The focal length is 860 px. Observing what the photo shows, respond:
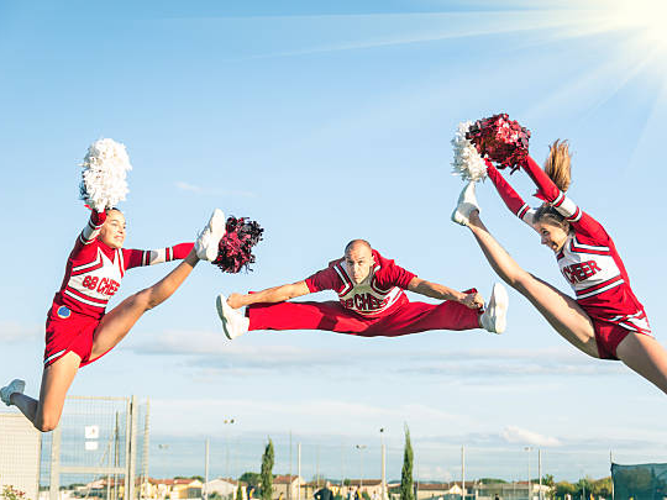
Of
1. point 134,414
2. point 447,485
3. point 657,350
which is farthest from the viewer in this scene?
point 447,485

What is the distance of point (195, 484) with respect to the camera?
132 feet

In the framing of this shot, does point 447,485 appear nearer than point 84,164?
No

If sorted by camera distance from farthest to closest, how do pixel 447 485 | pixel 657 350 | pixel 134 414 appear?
pixel 447 485 → pixel 134 414 → pixel 657 350

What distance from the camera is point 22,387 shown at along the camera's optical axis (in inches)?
286

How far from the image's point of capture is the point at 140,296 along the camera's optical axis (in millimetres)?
6270

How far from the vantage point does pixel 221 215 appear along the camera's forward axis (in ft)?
20.1

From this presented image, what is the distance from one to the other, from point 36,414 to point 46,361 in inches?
19.3

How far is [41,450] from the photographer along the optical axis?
12.4 m

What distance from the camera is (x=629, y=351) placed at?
5.88 m

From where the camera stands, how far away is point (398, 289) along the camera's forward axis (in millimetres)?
6678

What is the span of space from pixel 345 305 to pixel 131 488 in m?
7.80

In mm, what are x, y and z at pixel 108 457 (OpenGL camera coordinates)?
(-3328, -3064, -12766)

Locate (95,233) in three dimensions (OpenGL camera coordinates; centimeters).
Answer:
(-173, 12, -628)

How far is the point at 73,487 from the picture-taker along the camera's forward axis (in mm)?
12685

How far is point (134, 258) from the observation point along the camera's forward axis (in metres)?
6.73

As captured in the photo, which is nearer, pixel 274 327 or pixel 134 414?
pixel 274 327

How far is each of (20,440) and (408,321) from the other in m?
7.72

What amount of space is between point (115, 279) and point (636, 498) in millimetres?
9333

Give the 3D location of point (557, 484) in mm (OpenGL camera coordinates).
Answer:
(5223, -5467, -20019)

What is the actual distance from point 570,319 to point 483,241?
2.63 ft

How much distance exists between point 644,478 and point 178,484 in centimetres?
2643
